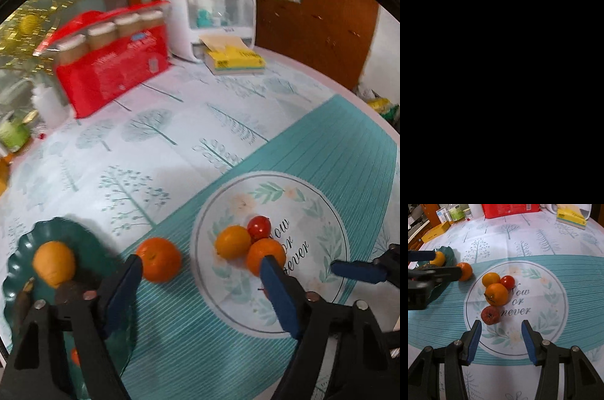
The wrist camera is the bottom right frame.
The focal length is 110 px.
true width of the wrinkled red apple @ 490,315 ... 3.2 centimetres
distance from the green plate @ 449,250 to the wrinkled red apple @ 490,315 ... 26.1 centimetres
